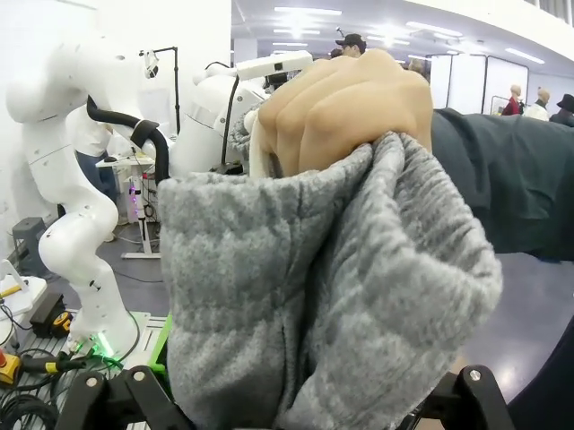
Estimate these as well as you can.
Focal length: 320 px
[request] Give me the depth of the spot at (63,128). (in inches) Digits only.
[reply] 21.8
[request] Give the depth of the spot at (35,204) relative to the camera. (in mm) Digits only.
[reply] 2629
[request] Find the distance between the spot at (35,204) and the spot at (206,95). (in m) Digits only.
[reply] 3.353
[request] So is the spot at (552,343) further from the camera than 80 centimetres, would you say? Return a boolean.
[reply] True
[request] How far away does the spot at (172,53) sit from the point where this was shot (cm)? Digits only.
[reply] 218.8
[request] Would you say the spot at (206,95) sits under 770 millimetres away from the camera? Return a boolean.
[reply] True
